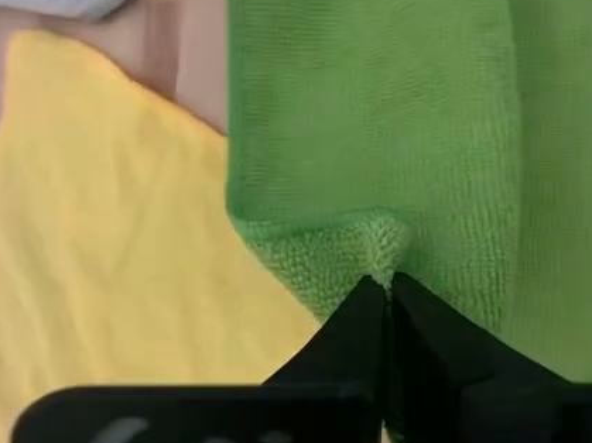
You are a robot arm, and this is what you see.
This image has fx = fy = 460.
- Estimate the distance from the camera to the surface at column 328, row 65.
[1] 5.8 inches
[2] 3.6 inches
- [1] 5.8 inches
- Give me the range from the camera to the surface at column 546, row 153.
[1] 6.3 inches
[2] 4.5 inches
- [1] 6.3 inches
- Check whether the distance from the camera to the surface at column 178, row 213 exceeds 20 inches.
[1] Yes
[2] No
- [2] No
